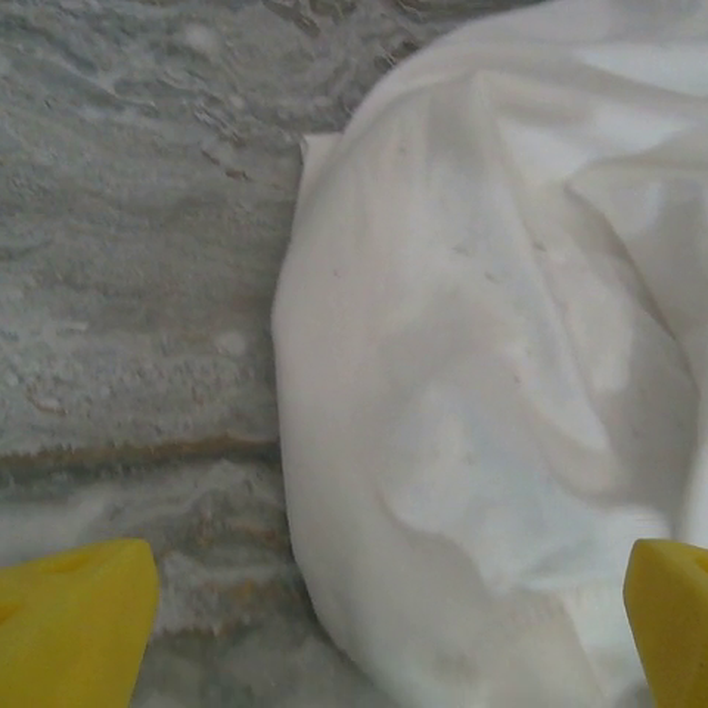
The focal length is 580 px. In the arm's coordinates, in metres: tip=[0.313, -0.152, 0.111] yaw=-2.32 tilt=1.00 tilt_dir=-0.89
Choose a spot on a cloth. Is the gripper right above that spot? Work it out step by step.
Cloth: pixel (511, 283)
Going straight down, the gripper lands at: (324, 628)
Gap right in the image ≈ 0.052 m
Gap up in the image ≈ 0.104 m
Image right, in the arm's axes = (cos(yaw), sin(yaw)) = (cos(-2.32), sin(-2.32)) = (-0.681, -0.732)
Image up, in the arm's axes = (-sin(yaw), cos(yaw)) = (0.732, -0.681)
Move = gap right × image right + gap up × image up = 0.052 × (-0.681, -0.732) + 0.104 × (0.732, -0.681) = (0.041, -0.109) m
Target = tip + move = (0.313, -0.152) + (0.041, -0.109) = (0.354, -0.261) m
Length of the move = √(0.041² + (-0.109)²) = 0.116 m
Lined up (within 0.02 m)? 0.116 ≥ 0.02, so no
